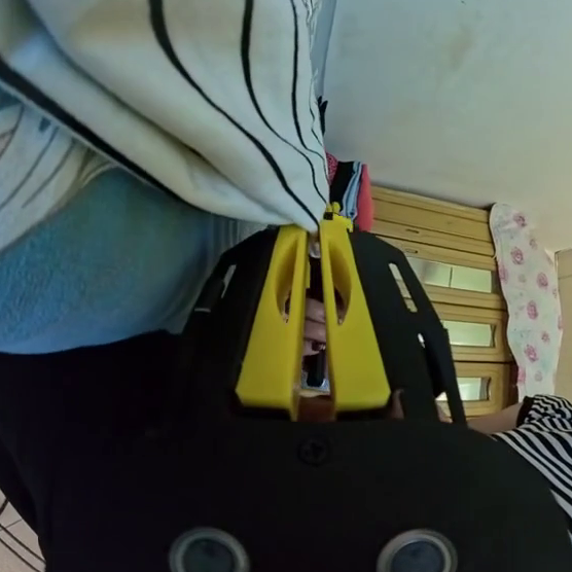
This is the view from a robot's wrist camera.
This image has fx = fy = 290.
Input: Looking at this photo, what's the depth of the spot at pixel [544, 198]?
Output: The distance from the camera to the spot at pixel [544, 198] comes out to 4.9 feet.
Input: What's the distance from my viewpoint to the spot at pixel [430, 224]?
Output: Relative to the camera, the spot at pixel [430, 224] sits at a depth of 6.0 feet.
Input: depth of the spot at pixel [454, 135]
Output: The distance between the lens and the spot at pixel [454, 135] is 4.0 feet.
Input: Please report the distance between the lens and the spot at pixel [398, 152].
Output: Looking through the camera, the spot at pixel [398, 152] is about 4.9 feet away.
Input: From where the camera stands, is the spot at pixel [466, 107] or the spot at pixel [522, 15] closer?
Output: Of the spot at pixel [466, 107] and the spot at pixel [522, 15], the camera is closer to the spot at pixel [522, 15].
